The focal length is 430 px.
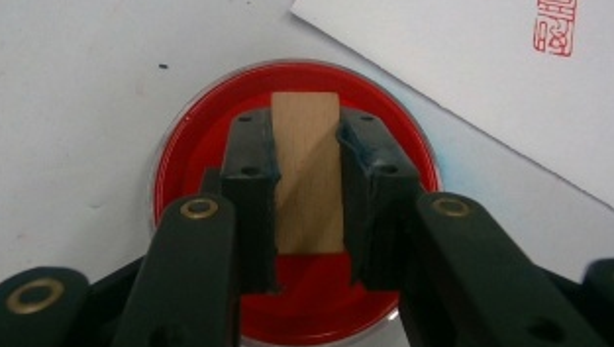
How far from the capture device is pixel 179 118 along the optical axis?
11.3cm

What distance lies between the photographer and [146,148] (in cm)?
12.6

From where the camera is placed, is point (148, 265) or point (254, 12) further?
point (254, 12)

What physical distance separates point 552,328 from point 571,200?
0.315 ft

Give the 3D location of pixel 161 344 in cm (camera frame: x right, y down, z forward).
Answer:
(-1.8, 2.1, 5.2)

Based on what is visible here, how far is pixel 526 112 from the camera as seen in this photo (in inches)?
5.47

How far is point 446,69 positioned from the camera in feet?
0.457

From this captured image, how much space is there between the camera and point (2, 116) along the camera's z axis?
4.85 inches

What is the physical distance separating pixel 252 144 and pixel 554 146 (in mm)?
101

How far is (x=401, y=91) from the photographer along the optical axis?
13.7cm

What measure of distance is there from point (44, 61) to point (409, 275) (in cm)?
12.4

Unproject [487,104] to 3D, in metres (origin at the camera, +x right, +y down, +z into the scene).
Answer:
(0.057, -0.022, 0.138)

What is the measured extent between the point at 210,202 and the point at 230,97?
0.048m

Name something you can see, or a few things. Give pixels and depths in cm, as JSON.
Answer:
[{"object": "small wooden stamp block", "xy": [308, 173], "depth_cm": 9.5}]

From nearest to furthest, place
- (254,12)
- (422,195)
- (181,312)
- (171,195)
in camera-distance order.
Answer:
(181,312) → (422,195) → (171,195) → (254,12)

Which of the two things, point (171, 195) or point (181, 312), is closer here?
point (181, 312)

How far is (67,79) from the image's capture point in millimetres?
127

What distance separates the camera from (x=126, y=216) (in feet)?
0.398
